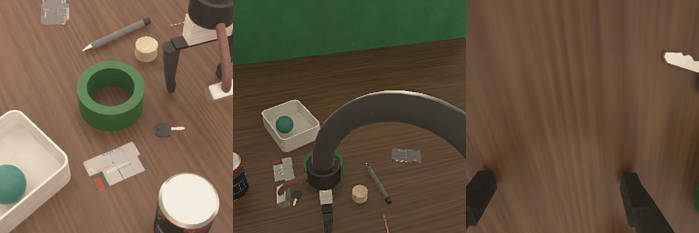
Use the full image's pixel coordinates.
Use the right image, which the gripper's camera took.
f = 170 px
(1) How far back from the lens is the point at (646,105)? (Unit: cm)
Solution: Close to 9.4 centimetres.
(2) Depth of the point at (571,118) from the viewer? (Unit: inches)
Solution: 3.8 inches or so.
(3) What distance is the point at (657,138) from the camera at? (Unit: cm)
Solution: It's roughly 10.3 centimetres from the lens.
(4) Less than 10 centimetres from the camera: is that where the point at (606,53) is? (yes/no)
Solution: Yes.
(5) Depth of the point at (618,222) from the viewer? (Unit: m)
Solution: It's about 0.136 metres away.
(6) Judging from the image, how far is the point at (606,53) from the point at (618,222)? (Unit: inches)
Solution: Looks like 5.1 inches.
